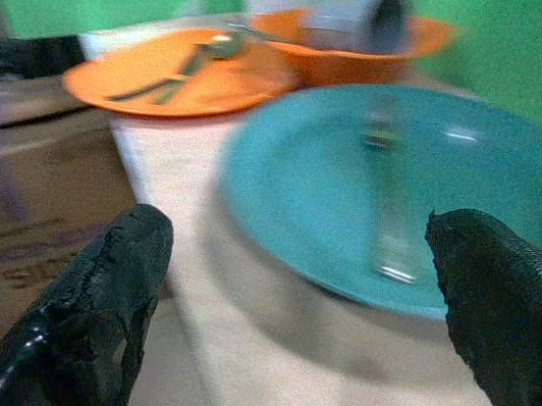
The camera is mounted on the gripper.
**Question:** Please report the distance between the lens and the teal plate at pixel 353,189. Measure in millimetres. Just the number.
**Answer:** 244

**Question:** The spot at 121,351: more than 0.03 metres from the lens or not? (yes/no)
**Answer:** yes

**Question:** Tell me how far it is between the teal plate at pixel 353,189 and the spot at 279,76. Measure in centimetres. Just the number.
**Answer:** 17.1

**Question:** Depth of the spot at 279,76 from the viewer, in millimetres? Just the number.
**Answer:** 368

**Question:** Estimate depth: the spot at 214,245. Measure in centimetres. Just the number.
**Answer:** 21.1

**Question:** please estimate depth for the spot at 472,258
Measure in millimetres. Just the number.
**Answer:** 79

